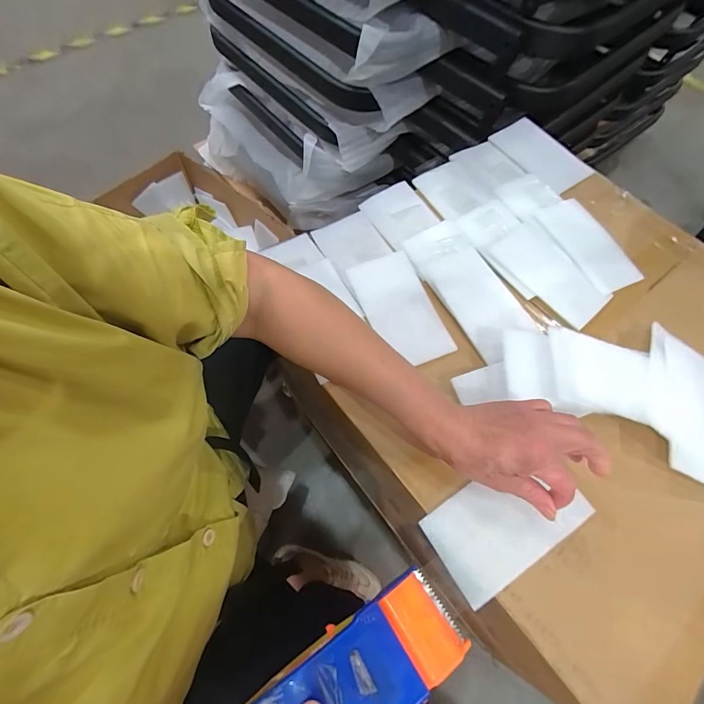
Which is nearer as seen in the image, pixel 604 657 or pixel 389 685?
pixel 389 685

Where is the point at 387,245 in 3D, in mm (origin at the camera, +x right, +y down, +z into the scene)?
(46, -136, 473)

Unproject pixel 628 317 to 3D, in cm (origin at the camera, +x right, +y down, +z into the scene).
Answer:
(33.4, -4.2, 44.6)

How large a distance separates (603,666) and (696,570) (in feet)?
0.407

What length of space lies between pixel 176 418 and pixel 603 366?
38.4 cm

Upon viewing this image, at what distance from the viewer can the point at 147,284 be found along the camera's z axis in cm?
21.4

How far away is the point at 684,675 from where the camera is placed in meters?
0.293

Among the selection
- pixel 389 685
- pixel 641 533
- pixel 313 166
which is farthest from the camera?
pixel 313 166

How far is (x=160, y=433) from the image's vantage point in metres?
0.225

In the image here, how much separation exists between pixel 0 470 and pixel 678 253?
0.707 metres

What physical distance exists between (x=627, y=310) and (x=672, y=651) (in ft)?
1.109

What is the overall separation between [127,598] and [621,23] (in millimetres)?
938

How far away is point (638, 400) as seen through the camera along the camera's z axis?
14.20 inches

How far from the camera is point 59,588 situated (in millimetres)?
168

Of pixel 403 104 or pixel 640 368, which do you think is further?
pixel 403 104

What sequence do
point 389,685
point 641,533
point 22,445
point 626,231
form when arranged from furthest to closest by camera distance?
point 626,231, point 641,533, point 389,685, point 22,445

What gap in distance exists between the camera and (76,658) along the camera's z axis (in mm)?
180

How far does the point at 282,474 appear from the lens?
617 millimetres

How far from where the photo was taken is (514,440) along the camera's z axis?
0.895 feet

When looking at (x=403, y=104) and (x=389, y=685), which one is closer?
(x=389, y=685)

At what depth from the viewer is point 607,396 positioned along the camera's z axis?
35.9cm

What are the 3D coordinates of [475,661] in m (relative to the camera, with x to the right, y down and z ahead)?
(0.243, 0.606, 0.725)

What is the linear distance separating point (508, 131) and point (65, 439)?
0.692 meters
